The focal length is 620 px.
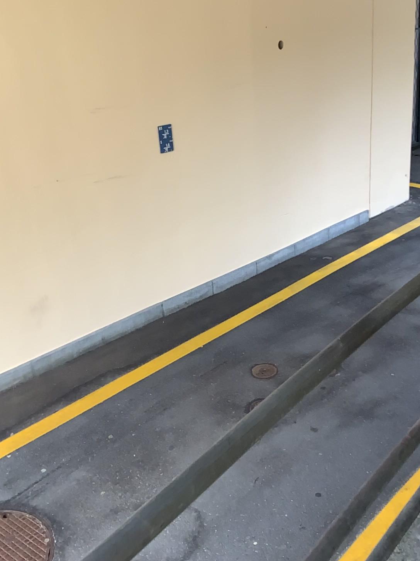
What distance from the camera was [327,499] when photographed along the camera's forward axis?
3341 millimetres

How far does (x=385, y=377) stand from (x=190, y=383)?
1.39m

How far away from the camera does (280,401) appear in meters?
1.01

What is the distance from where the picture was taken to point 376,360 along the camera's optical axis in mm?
4567

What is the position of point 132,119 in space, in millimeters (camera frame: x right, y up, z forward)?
(-609, 1274, 4854)

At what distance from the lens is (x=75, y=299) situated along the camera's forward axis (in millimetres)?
4932

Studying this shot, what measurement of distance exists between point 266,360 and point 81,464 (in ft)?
5.13

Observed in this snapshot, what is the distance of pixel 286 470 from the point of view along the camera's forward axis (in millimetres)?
3565

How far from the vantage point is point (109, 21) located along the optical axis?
4517 millimetres

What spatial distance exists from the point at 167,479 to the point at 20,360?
69.6 inches

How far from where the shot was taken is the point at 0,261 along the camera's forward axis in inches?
173

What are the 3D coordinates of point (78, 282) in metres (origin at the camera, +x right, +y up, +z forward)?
(-1.04, -0.01, 4.90)

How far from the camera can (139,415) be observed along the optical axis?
14.0ft

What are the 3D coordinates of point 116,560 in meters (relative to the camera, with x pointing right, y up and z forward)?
(-0.12, -0.35, 0.79)

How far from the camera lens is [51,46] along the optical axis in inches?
168

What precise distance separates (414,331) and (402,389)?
876 millimetres

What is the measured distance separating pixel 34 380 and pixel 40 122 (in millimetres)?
1924
